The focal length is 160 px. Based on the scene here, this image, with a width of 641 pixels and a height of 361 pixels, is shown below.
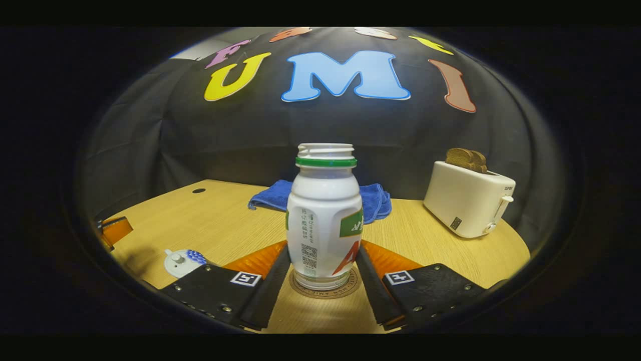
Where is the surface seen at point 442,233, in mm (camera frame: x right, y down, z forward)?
(249, 83, 248)

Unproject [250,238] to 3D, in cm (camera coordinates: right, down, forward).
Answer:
(-11.4, 8.3, 26.0)

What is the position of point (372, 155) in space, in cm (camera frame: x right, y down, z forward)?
(15.4, -12.9, 42.7)

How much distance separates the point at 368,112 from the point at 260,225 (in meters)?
0.409

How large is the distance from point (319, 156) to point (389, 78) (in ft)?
1.464

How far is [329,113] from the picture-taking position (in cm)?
39.7

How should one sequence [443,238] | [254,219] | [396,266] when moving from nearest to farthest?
[396,266] → [443,238] → [254,219]

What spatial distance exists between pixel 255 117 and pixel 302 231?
0.488 meters

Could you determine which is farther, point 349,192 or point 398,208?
point 398,208

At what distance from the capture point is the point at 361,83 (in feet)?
1.112

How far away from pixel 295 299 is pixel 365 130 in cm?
44.4

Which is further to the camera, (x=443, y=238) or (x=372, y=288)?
(x=443, y=238)

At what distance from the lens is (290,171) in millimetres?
499

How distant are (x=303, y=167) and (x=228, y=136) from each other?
0.540 metres

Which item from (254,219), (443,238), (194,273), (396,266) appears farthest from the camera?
(254,219)

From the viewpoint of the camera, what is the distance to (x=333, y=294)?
5.44 inches

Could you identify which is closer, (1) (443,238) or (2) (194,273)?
(2) (194,273)

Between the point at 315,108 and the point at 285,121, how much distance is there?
0.099 metres

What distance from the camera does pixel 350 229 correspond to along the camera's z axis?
10.9 centimetres

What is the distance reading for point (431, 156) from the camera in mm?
378

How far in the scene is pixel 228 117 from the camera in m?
0.456

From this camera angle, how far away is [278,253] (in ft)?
0.390

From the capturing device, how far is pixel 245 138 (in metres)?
0.479
